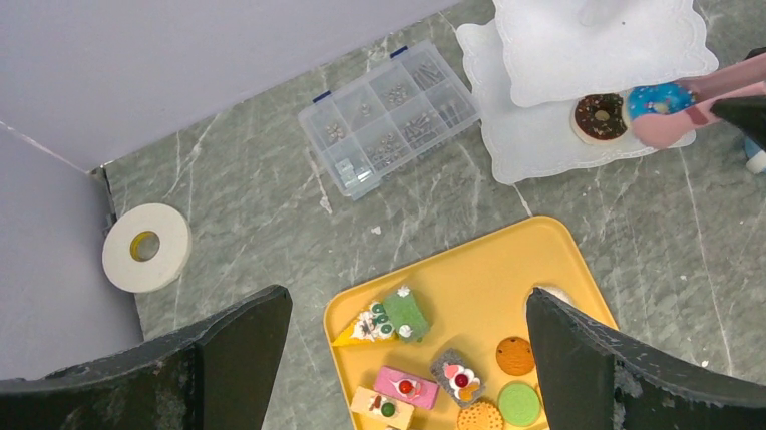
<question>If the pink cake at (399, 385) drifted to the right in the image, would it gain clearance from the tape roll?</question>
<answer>yes</answer>
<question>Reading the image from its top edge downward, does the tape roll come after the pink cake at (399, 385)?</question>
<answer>no</answer>
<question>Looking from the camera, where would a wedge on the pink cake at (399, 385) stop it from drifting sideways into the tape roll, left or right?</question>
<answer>left</answer>
